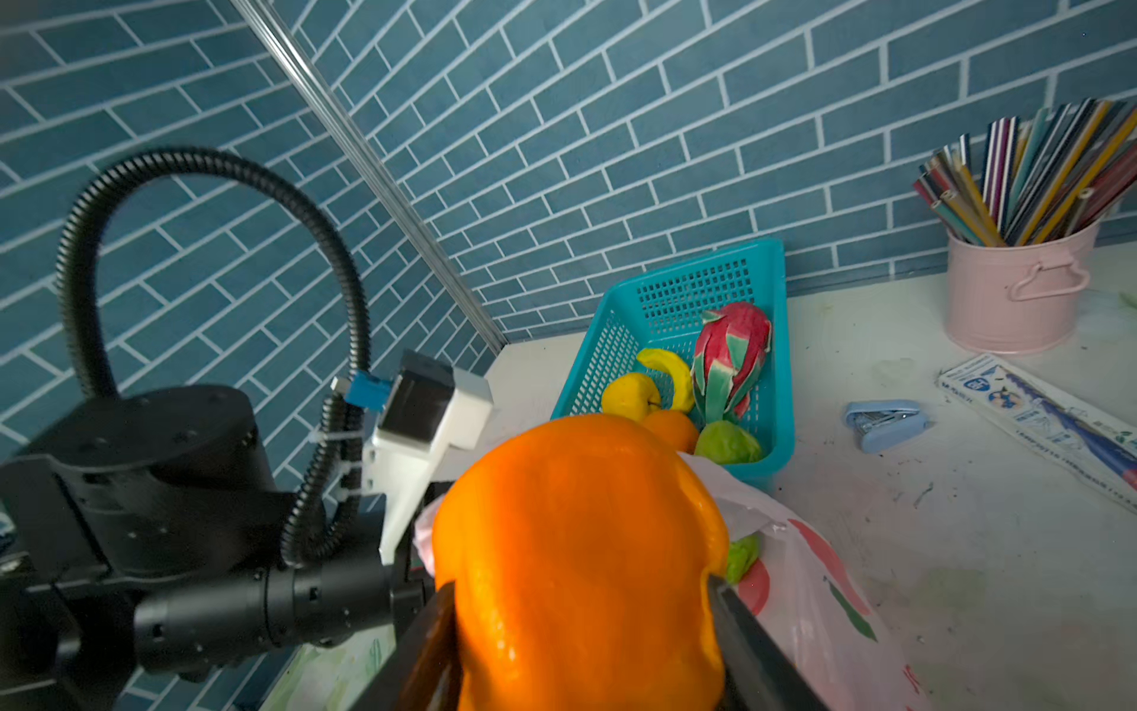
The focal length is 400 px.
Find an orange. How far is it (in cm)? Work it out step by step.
Pixel: (582, 544)
Opposite edges: (435, 562), (725, 562)
Size in pixels = 725 - 435 = 290 px
Actual size ≈ 6.1 cm
Distance = focal length × actual size / size in pixels = 400 × 6.1 / 290 = 8.4 cm
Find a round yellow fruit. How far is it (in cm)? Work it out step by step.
Pixel: (629, 398)
Opposite edges: (606, 388), (660, 403)
Size in pixels = √((660 - 606)² + (403 - 388)²) = 56 px
Actual size ≈ 7.2 cm
Distance = focal length × actual size / size in pixels = 400 × 7.2 / 56 = 51.4 cm
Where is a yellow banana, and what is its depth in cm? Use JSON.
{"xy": [657, 359], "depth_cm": 58.7}
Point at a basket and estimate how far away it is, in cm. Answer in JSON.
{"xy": [649, 314], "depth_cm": 65.5}
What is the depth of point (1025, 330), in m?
0.371
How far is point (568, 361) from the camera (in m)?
0.772
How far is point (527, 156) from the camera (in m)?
0.651
